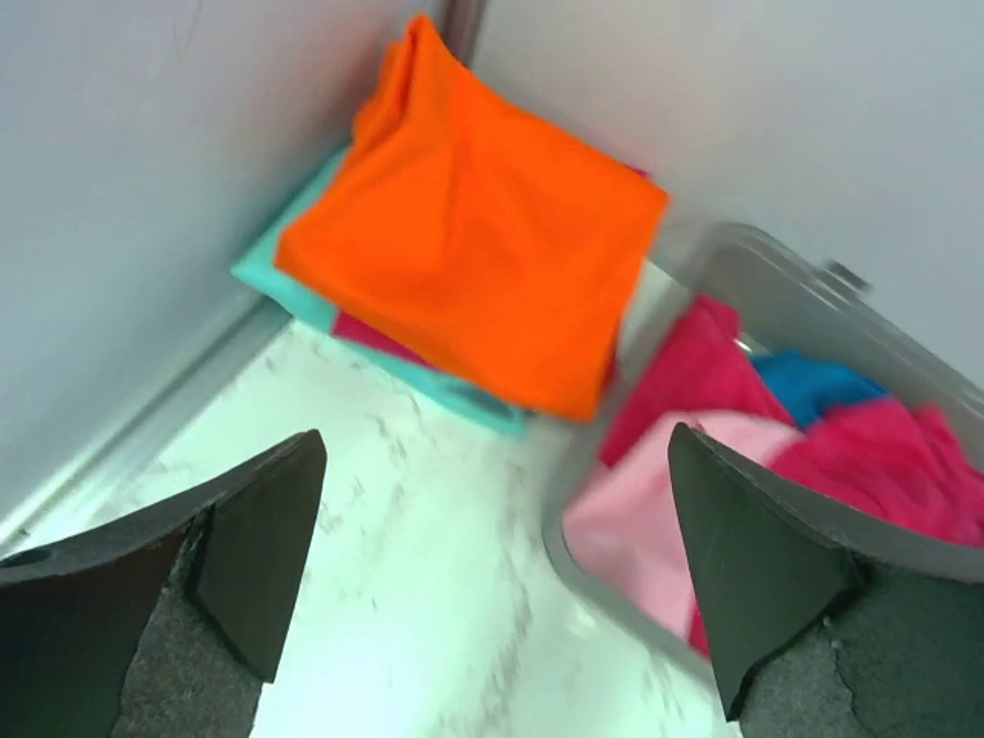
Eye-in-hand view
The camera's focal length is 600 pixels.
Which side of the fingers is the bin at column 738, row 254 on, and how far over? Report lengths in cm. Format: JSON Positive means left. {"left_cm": -19}
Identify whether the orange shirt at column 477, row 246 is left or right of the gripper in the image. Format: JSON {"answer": "left"}
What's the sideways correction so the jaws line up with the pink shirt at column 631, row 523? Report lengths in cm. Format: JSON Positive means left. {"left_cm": -8}
